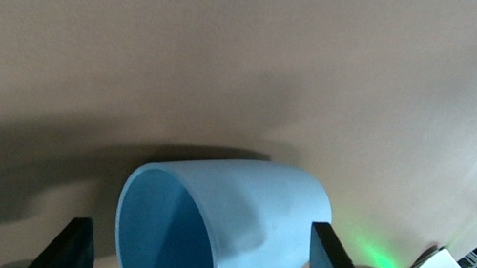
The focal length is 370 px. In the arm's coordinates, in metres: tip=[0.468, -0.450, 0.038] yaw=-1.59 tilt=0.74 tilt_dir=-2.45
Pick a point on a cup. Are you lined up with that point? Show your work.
Cup: pixel (251, 223)
Spot straight below the gripper: (202, 242)
Error right in the picture: about 0.019 m
Error up in the picture: about 0.013 m
Picture right, in the arm's axes = (cos(yaw), sin(yaw)) = (cos(-1.59), sin(-1.59)) = (-0.019, -1.000)
Picture up, in the arm's axes = (-sin(yaw), cos(yaw)) = (1.000, -0.019)
Move = error right * picture right + error up * picture up = 0.019 * (-0.019, -1.000) + 0.013 * (1.000, -0.019) = (0.013, -0.019) m
New position = tip + move = (0.468, -0.450) + (0.013, -0.019) = (0.481, -0.469) m
Length of the move = sqrt(0.013^2 + (-0.019)^2) = 0.023 m
Lined up (within 0.02 m)? 0.023 >= 0.02, so no
